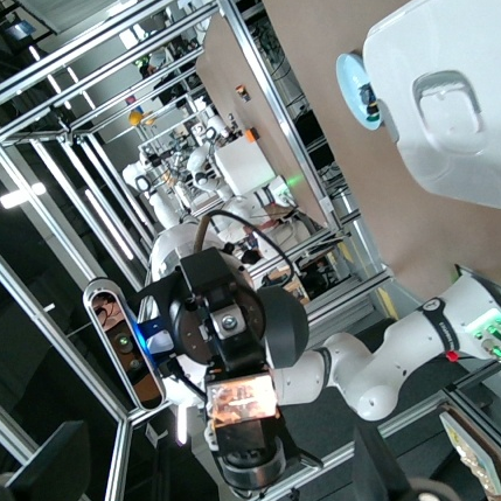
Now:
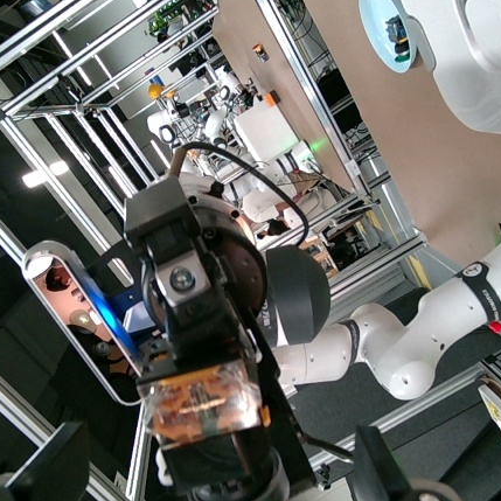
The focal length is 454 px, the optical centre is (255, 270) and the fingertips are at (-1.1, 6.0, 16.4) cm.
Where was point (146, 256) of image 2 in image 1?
[203, 305]
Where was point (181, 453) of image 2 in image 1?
[225, 430]
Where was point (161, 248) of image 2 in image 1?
[214, 300]
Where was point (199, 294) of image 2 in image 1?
[239, 332]
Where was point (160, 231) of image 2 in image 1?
[215, 290]
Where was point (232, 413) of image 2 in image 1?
[260, 407]
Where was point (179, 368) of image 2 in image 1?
[229, 377]
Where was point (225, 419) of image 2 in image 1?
[255, 410]
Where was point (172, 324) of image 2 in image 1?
[222, 349]
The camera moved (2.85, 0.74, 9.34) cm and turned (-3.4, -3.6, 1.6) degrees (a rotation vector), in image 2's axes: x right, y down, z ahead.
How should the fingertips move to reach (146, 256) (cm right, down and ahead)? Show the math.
Match in image 1: (203, 305)
Lens distortion: small
With the camera's turn undone = (203, 305) rotated by (3.4, 3.6, -1.6) degrees = (232, 279)
Shift in x = 232 - 146 = 86 px
Pixels from centre = 232 - 255 = -23 px
Depth = (focal length * move right - pixels from centre * move ahead) / shift = (454 * 2.85 - (-23) * 9.34) / 86 = (1293.9 - (-214.82)) / 86 = 1508.72 / 86 = 17.5 cm
Right of the camera = (x - centre x) * depth / focal length = (146 - 255) * 17.5 / 454 = -4.2 cm
Down from the camera = (y - centre y) * depth / focal length = (256 - 270) * 17.5 / 454 = -0.5 cm
Offset = (right, down, depth) - fingertips = (-4.2, -0.5, 17.5) - (-1.1, 6.0, 16.4) = (-3.1, -6.5, 1.1) cm
Between the fingers? no
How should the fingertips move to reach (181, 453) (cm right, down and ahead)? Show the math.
Match in image 1: (225, 430)
Lens distortion: small
With the camera's turn undone = (225, 430) rotated by (3.4, 3.6, -1.6) degrees = (258, 400)
Shift in x = 258 - 181 = 77 px
Pixels from centre = 258 - 255 = 3 px
Depth = (focal length * move right - pixels from centre * move ahead) / shift = (454 * 2.85 - 3 * 9.34) / 77 = (1293.9 - 28.02) / 77 = 1265.88 / 77 = 16.4 cm
Right of the camera = (x - centre x) * depth / focal length = (181 - 255) * 16.4 / 454 = -2.7 cm
Down from the camera = (y - centre y) * depth / focal length = (453 - 270) * 16.4 / 454 = 6.6 cm
Offset = (right, down, depth) - fingertips = (-2.7, 6.6, 16.4) - (-1.1, 6.0, 16.4) = (-1.6, 0.6, 0.0) cm
Between the fingers? yes
